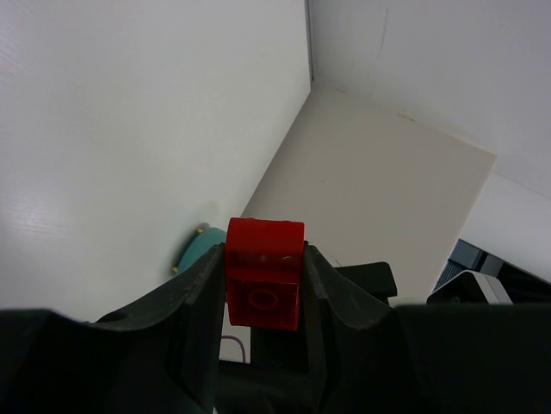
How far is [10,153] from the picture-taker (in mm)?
259

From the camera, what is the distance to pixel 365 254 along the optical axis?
37.56 inches

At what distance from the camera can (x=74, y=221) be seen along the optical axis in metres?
0.36

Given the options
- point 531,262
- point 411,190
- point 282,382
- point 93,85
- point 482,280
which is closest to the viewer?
point 282,382

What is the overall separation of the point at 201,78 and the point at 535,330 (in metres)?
0.47

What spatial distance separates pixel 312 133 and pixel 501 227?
3.141ft

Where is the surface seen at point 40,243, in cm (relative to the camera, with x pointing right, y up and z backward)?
(-23.5, -3.5, -32.8)

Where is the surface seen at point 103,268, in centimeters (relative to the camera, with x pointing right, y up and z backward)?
(-23.5, -8.2, -45.0)

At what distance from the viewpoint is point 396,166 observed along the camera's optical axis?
3.177ft

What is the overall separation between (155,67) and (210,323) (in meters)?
0.33

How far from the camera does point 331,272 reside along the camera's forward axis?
104 millimetres

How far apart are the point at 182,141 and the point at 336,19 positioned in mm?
491

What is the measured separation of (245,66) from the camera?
0.54m

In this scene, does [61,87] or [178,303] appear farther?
[61,87]

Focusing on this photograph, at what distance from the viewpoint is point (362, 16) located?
2.274ft

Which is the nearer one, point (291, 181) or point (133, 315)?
point (133, 315)

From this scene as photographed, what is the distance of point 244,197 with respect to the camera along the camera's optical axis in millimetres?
885

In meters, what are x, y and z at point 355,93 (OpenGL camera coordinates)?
(0.228, 0.339, -1.002)

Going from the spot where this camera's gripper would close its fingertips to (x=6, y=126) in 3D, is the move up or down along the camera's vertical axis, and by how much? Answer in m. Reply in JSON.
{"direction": "up", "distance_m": 0.078}

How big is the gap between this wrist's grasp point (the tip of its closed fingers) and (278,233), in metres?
0.02

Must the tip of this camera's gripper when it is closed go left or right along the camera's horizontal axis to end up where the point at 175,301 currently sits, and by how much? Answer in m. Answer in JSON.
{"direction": "left", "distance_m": 0.019}

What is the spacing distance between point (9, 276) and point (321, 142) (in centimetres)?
83.3

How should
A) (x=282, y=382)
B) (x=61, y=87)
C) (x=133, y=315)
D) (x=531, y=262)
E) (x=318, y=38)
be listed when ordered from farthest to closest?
(x=531, y=262)
(x=318, y=38)
(x=61, y=87)
(x=282, y=382)
(x=133, y=315)

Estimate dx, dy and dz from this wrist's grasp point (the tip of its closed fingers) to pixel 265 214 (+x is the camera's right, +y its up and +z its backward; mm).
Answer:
(-32, -2, -857)

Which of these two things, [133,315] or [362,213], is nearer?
[133,315]

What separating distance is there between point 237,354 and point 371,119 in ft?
2.59

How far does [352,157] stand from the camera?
3.251 feet
